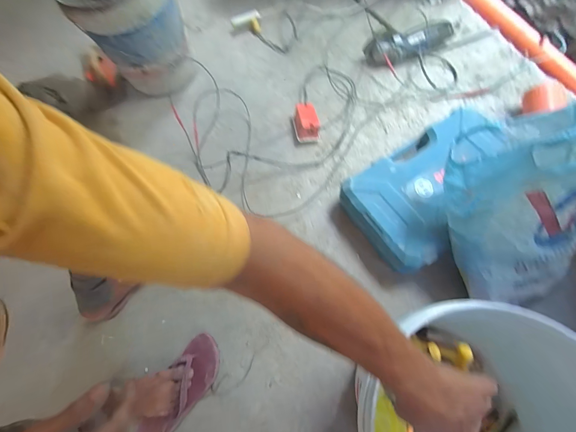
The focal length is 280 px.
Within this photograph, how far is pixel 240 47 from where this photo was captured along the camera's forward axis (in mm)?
1075

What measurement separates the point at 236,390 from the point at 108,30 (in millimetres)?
987

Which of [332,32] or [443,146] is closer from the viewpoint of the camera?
[443,146]

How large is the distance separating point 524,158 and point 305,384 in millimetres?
609

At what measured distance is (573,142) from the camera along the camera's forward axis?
0.39 meters

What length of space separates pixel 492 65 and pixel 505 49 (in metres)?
0.07

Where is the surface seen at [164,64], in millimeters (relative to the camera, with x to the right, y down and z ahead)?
(-384, -472, 859)

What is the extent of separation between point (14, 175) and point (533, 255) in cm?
68.5

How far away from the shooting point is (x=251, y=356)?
2.101ft

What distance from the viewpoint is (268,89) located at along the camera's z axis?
0.99m

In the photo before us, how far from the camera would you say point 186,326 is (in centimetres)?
69.0

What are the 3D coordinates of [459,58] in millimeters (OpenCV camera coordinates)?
(557, -510, 894)

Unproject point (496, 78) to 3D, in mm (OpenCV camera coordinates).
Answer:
(636, -420, 840)

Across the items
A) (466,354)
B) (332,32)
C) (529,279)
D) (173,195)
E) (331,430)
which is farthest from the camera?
(332,32)

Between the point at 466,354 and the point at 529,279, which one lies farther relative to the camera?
the point at 529,279

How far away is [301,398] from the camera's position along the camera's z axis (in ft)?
2.03

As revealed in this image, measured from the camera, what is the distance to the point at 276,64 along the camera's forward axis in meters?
1.01

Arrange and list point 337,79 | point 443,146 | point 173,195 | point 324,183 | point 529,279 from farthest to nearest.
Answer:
point 337,79 > point 324,183 > point 443,146 > point 529,279 > point 173,195

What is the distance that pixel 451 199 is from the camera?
0.53 metres

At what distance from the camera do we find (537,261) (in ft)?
1.67

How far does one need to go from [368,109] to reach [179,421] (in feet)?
3.17

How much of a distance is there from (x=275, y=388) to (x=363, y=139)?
713mm

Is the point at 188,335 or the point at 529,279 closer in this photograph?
the point at 529,279
